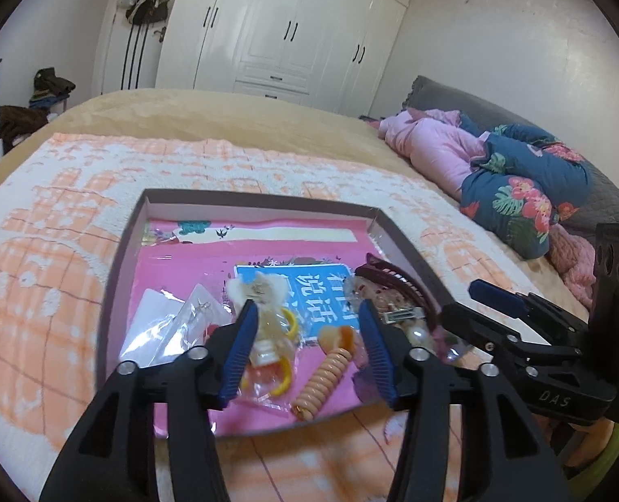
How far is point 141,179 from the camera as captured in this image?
281 mm

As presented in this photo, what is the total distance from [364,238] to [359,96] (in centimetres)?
275.0

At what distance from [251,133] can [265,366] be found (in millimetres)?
592

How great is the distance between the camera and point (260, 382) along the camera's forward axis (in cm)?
14.4

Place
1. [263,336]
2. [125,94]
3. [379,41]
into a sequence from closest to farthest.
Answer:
[263,336]
[125,94]
[379,41]

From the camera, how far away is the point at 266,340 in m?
0.137

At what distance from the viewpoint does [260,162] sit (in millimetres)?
409

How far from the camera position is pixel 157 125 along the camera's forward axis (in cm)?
48.4

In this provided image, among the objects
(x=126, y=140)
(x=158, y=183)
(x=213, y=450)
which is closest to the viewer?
(x=213, y=450)

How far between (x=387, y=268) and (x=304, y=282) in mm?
84

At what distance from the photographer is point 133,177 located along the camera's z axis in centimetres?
27.8

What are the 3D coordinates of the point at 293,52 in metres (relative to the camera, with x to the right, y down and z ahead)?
(-0.149, -1.953, 1.884)

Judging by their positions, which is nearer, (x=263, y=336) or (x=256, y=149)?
(x=263, y=336)

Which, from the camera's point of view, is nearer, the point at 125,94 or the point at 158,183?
the point at 158,183

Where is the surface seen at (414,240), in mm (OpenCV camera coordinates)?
(163, -16, 365)

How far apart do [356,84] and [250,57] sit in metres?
1.191

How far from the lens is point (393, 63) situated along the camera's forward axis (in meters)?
2.110

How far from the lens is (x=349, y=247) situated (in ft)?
1.004

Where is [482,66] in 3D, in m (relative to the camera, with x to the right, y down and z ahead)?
(1.405, -1.474, 1.220)

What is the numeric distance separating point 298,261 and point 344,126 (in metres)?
1.153

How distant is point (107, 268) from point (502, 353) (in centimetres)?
29.2

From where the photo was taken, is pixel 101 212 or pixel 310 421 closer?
pixel 310 421

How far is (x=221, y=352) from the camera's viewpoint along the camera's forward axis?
0.260ft
